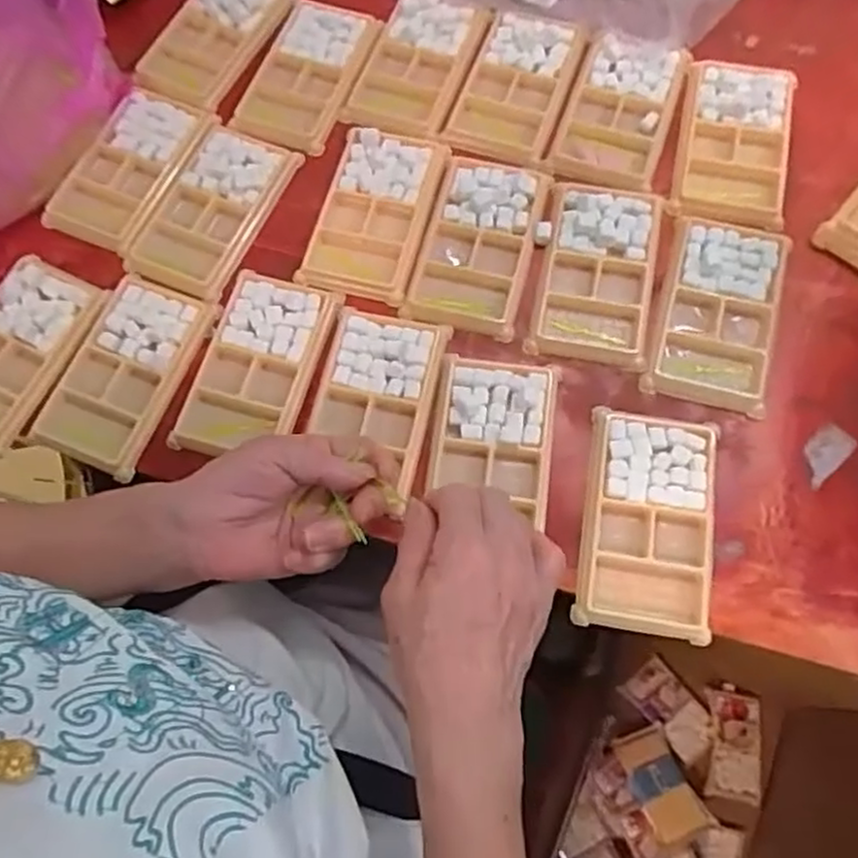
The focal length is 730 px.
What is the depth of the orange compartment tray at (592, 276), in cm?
51.0
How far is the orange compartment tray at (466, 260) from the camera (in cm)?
52.3
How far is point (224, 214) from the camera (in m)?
0.54
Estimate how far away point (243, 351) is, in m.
0.49
